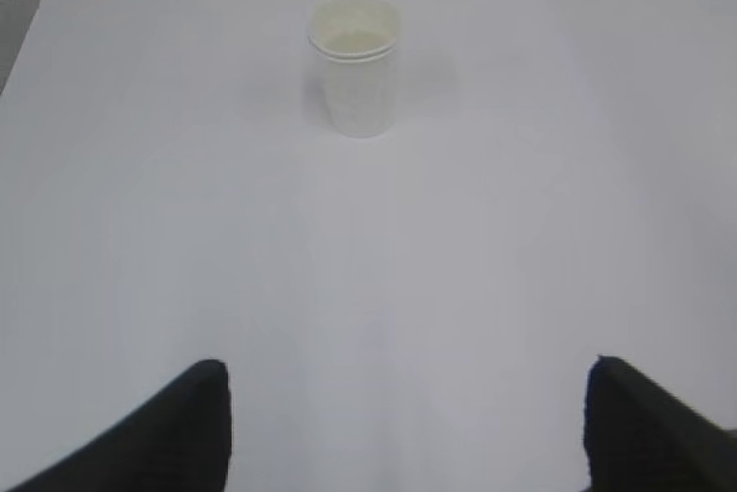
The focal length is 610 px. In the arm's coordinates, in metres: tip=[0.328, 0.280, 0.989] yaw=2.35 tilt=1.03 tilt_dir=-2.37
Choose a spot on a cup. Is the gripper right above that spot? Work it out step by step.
Cup: pixel (356, 65)
Spot straight below the gripper: below the picture
Gap right in the picture: about -0.030 m
Gap up in the picture: about 0.290 m
Picture right, in the arm's axes = (cos(yaw), sin(yaw)) = (cos(2.35), sin(2.35)) = (-0.703, 0.711)
Picture up, in the arm's axes = (-sin(yaw), cos(yaw)) = (-0.711, -0.703)
Move = gap right * picture right + gap up * picture up = -0.030 * (-0.703, 0.711) + 0.290 * (-0.711, -0.703) = (-0.185, -0.225) m
Target = tip + move = (0.328, 0.280) + (-0.185, -0.225) = (0.143, 0.055) m
Length of the move = sqrt((-0.185)^2 + (-0.225)^2) = 0.291 m
Lined up (within 0.02 m)? 0.291 >= 0.02, so no
